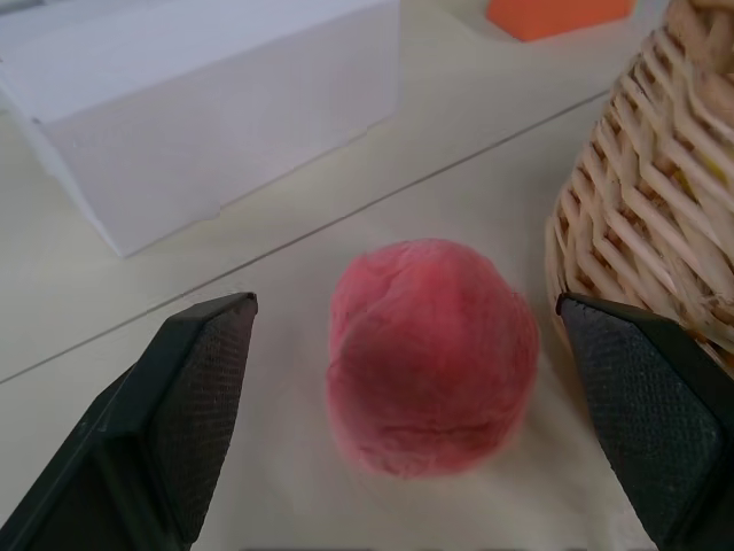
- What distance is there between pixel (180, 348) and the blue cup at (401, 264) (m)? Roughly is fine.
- I don't see a blue cup.
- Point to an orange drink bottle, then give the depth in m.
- I don't see the orange drink bottle anywhere in the frame.
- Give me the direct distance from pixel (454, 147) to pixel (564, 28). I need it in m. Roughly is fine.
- About 0.17 metres apart.
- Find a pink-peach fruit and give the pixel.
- (430, 357)
